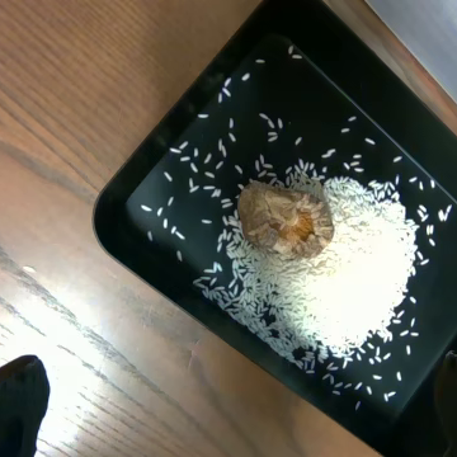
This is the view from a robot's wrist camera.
How far off is the shallow black tray at (317, 89) from whoever took this picture?
Answer:
27.6 centimetres
Which direction, left or right, aligns the end effector with the shallow black tray at (317, 89)?
Answer:
Right
As seen by the hand camera, should the hand move up or down to line up on the shallow black tray at (317, 89)?
Answer:
Up
